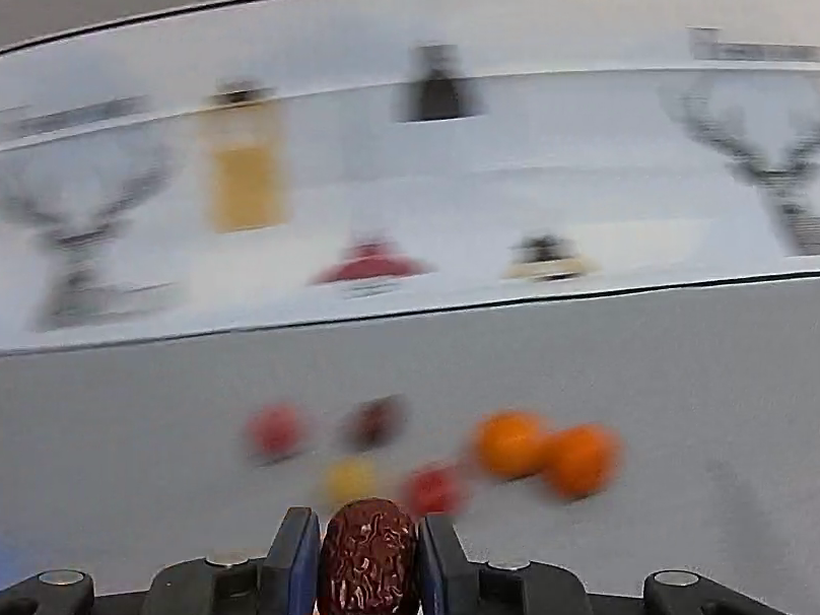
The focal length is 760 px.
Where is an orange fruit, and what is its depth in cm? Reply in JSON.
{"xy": [582, 457], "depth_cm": 36.8}
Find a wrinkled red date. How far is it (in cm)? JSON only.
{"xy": [367, 594], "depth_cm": 11.9}
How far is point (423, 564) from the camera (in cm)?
11.7
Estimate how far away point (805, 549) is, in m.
0.32
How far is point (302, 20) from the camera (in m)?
0.59
